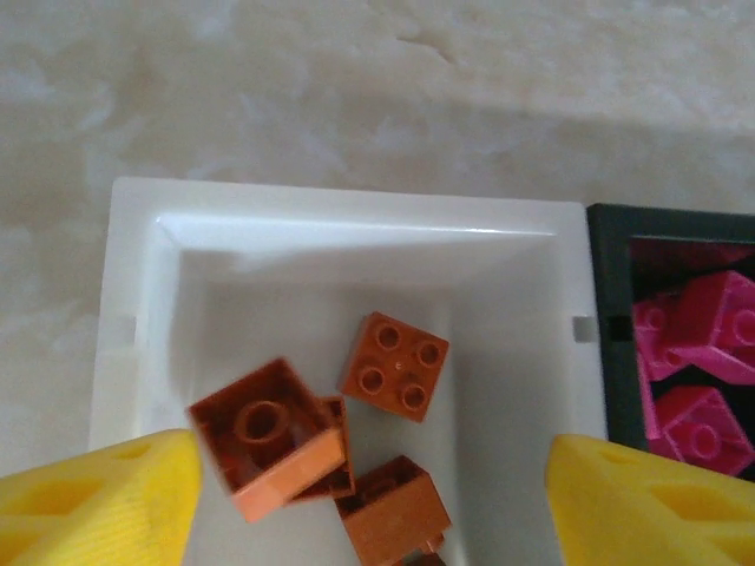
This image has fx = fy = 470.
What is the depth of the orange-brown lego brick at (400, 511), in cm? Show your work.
True size: about 3.1 cm
Opposite edges: (349, 535), (438, 494)
Size in the image = sqrt((438 - 349)^2 + (535 - 494)^2) = 98 px
Depth = focal length * true size / size in the image = 470 * 3.1 / 98 = 14.9 cm
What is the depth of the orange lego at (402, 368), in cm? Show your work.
True size: about 3.3 cm
Opposite edges: (352, 350), (436, 381)
Size in the image = sqrt((436 - 352)^2 + (381 - 350)^2) = 90 px
Depth = focal length * true size / size in the image = 470 * 3.3 / 90 = 17.2 cm
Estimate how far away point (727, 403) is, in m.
0.199
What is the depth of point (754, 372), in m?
0.160
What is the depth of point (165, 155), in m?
0.185
